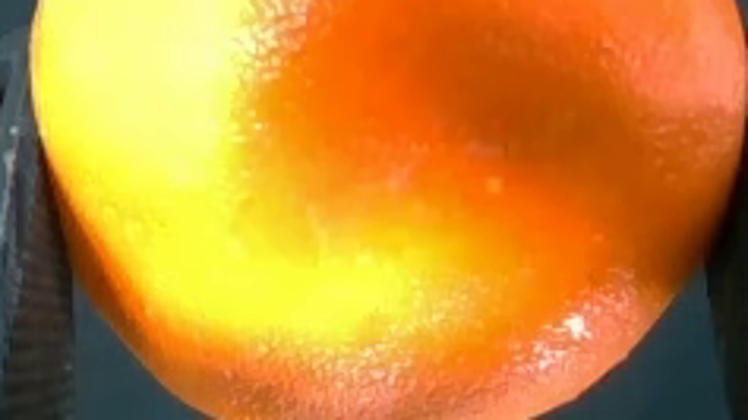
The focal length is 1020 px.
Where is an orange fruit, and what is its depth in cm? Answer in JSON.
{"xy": [392, 48], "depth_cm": 8.3}
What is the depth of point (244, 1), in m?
0.082
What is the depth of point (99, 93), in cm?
8.8
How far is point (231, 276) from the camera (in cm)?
8.8
